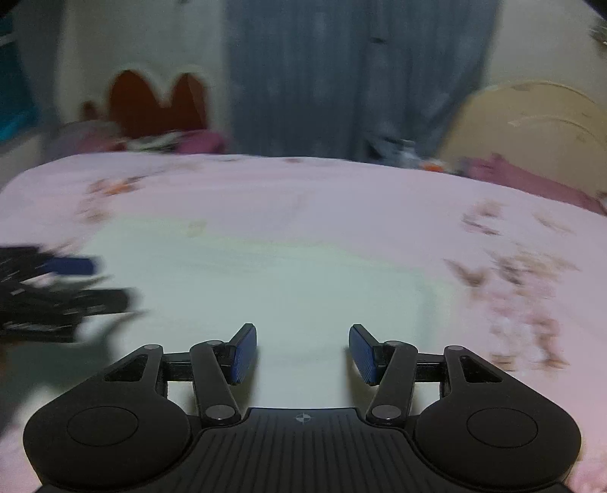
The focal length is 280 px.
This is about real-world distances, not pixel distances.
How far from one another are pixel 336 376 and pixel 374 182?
0.988 ft

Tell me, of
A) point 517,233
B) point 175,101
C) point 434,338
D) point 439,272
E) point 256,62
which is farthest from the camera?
point 175,101

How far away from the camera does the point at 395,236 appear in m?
0.292

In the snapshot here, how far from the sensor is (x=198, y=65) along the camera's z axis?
50.53 inches

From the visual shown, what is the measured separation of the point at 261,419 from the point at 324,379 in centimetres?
10.3

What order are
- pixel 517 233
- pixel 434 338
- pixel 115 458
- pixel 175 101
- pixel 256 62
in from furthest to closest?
pixel 175 101 → pixel 256 62 → pixel 517 233 → pixel 434 338 → pixel 115 458

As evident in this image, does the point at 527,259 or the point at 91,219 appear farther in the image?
the point at 91,219

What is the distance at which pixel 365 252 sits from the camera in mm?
266

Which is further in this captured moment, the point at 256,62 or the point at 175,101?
the point at 175,101

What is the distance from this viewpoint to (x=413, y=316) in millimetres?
204

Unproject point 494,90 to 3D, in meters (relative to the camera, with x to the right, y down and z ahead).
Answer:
(0.955, -0.863, 0.969)

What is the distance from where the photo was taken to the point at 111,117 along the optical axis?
1528 mm

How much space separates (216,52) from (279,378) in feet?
5.705

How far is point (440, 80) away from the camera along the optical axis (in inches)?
40.89

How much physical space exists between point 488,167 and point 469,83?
1.462 feet

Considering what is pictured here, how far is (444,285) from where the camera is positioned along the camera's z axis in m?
0.233

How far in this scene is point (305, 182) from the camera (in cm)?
37.9

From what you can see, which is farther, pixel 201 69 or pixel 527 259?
pixel 201 69

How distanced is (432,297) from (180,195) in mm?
341

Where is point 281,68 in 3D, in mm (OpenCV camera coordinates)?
(-117, -995, 1196)

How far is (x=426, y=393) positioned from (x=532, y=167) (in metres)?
1.659

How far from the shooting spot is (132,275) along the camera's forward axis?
0.244 m

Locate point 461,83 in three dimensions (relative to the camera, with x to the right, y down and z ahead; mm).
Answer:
(761, -865, 1002)
